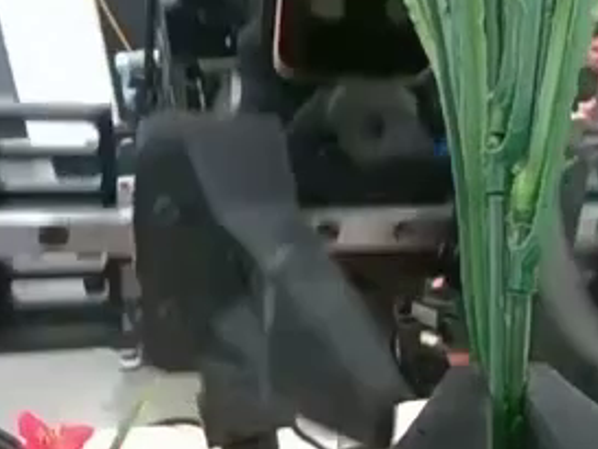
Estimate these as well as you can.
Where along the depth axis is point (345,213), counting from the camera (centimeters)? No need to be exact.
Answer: Looks like 18 centimeters.
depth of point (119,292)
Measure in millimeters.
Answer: Around 176 millimeters.
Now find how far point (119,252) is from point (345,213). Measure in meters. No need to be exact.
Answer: ~0.05 meters
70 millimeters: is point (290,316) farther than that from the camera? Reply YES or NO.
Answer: YES
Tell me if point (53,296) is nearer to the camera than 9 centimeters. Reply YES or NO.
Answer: NO
